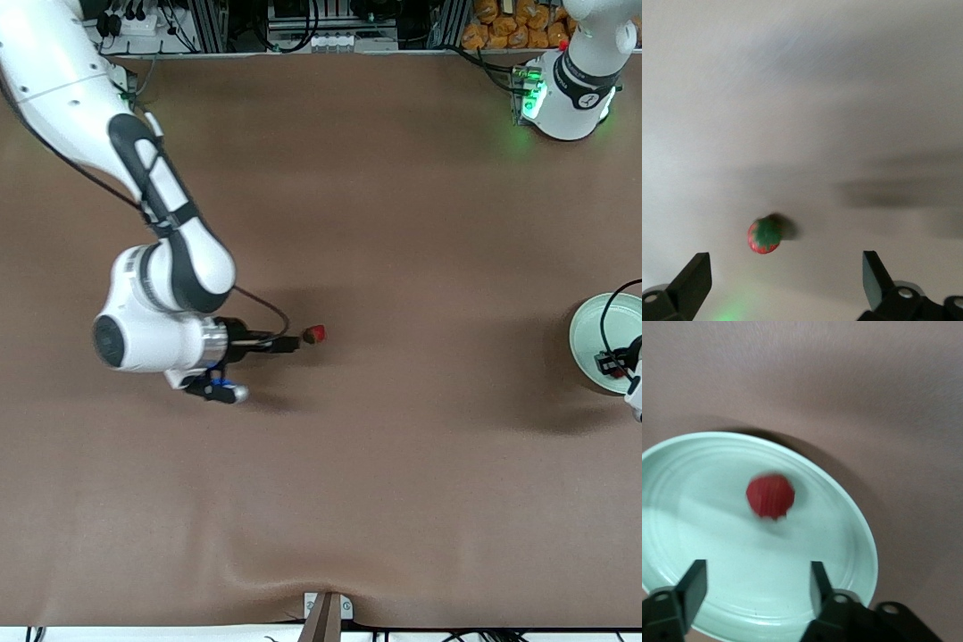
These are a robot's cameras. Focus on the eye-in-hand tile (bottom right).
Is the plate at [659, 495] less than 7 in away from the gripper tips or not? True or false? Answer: True
